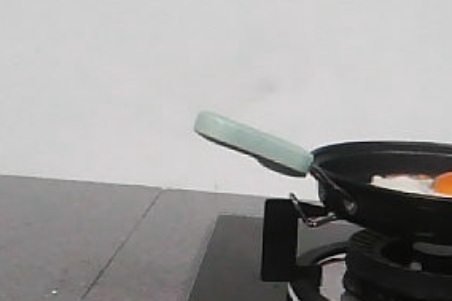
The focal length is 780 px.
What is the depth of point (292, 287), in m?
0.461
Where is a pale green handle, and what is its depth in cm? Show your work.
Location: (252, 140)
Edge pixels: (194, 121), (311, 168)
Span in pixels = sqrt((311 - 194)^2 + (168 - 121)^2) = 126 px
True span: about 6.4 cm
Distance from the camera = focal length * true span / span in pixels = 780 * 6.4 / 126 = 39.6 cm
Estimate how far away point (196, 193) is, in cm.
72.8
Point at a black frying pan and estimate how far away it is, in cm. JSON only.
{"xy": [443, 217], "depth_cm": 38.8}
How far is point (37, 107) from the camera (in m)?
0.711
